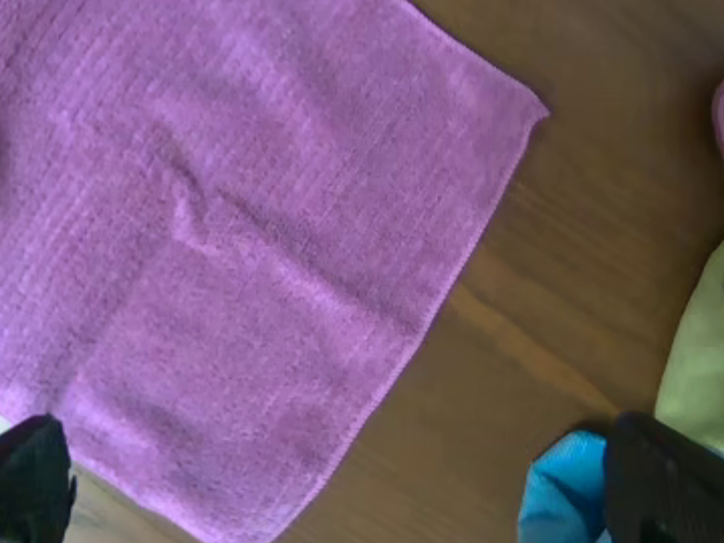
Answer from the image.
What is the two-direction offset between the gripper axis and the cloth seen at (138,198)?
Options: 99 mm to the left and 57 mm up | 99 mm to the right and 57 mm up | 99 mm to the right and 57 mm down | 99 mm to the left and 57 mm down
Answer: 99 mm to the left and 57 mm down
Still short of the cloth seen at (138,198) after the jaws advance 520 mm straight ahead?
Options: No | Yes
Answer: No
